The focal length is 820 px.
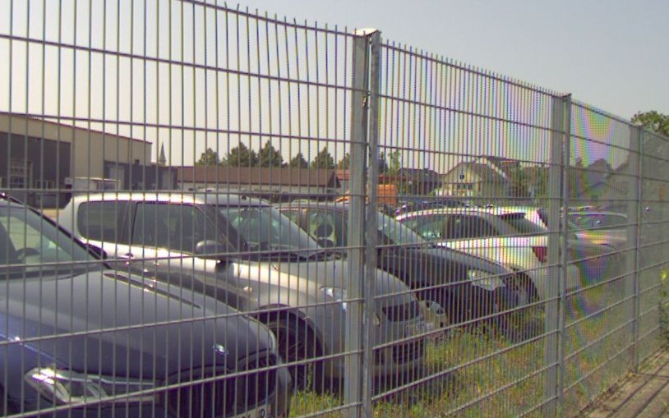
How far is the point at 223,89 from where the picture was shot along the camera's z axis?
8.84ft

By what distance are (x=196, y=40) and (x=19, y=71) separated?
719 mm

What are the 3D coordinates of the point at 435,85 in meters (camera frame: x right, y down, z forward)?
(0.43, -0.53, 3.81)

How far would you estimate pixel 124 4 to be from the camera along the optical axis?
93.7 inches

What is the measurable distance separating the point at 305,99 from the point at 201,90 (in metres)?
0.51

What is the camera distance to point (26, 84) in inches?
79.3

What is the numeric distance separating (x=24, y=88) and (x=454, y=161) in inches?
92.5

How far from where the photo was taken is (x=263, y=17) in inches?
114

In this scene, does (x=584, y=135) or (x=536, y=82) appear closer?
(x=536, y=82)

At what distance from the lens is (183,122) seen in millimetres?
2561

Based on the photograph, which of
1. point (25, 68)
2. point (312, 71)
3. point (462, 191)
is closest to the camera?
point (25, 68)

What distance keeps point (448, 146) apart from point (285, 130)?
121cm

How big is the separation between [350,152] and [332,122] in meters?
0.13

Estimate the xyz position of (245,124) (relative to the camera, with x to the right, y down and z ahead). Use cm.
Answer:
(-31, -28, 278)

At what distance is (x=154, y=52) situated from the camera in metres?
2.48

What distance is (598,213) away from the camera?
20.5ft

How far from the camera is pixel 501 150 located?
4.52 m

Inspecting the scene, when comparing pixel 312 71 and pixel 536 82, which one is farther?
pixel 536 82

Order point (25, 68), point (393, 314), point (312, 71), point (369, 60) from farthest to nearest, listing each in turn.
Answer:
point (393, 314) → point (369, 60) → point (312, 71) → point (25, 68)

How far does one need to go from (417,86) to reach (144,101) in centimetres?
149

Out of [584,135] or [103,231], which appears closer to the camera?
[103,231]

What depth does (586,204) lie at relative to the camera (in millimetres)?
5947

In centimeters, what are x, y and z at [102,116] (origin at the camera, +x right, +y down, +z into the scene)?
(-67, -26, 229)
